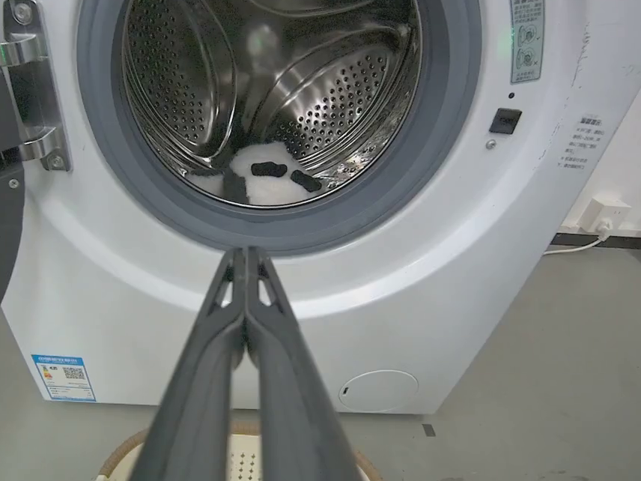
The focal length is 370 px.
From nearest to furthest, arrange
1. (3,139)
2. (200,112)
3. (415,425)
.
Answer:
(3,139)
(200,112)
(415,425)

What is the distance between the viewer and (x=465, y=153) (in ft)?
1.225

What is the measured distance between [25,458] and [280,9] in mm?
659

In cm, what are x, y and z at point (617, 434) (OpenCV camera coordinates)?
(49.8, 32.8, 68.8)

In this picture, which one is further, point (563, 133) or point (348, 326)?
point (348, 326)

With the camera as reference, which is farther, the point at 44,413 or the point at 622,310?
the point at 622,310

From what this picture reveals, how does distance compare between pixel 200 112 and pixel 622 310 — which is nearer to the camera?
pixel 200 112

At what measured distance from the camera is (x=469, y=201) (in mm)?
404

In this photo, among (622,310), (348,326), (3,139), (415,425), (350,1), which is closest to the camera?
(3,139)

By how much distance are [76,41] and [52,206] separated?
0.518 feet

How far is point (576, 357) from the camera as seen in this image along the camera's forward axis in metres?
0.821

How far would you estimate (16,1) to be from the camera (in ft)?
0.757

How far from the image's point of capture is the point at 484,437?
0.636 meters

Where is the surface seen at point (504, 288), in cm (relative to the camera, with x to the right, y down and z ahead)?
(20.6, 5.5, 45.8)

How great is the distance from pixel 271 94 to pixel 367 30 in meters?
0.114

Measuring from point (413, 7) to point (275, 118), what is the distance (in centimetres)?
17.1

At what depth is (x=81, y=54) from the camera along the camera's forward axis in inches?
10.33

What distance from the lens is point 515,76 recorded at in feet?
1.105

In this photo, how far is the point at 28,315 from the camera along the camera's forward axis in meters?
0.381

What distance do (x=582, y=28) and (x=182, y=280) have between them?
43.0 centimetres

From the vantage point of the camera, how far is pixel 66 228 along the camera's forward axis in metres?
0.333

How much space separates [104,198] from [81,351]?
8.94 inches

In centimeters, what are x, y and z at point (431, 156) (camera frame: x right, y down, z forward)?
(10.2, -7.9, 36.7)
